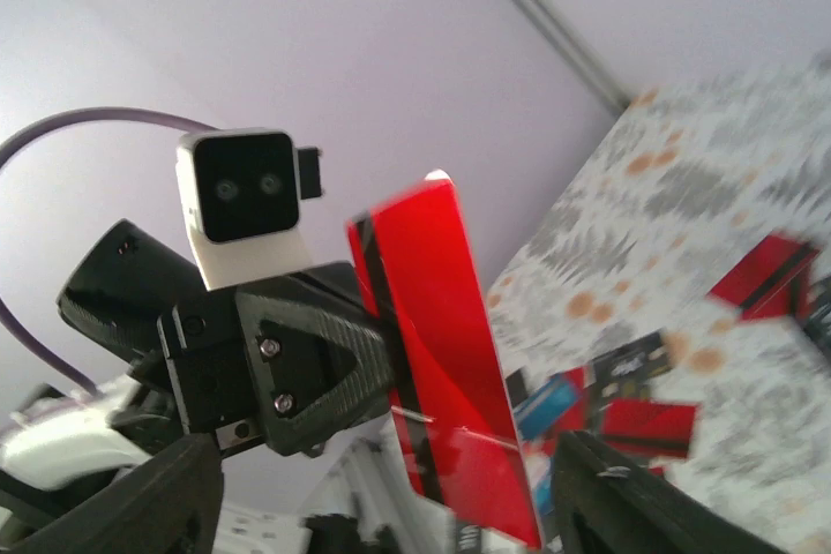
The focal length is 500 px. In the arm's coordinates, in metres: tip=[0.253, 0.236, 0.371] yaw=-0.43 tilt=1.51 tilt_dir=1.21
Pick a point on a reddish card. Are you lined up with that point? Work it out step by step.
Reddish card: at (411, 254)
Spot straight below the gripper: (520, 540)
Gap right in the image: about 0.019 m (as if seen from straight overhead; perspective puts the point's pixel left of the landing spot)
Gap up in the image: about 0.044 m
Image right, in the arm's axes = (cos(yaw), sin(yaw)) = (cos(-0.43), sin(-0.43)) = (0.909, -0.417)
Image up, in the arm's axes = (-sin(yaw), cos(yaw)) = (0.417, 0.909)
Move = gap right * image right + gap up * image up = 0.019 * (0.909, -0.417) + 0.044 * (0.417, 0.909) = (0.036, 0.032) m
Goal = tip + move = (0.253, 0.236) + (0.036, 0.032) = (0.289, 0.268) m
Length of the move = sqrt(0.036^2 + 0.032^2) = 0.048 m
Lined up (within 0.02 m)? 0.048 >= 0.02, so no
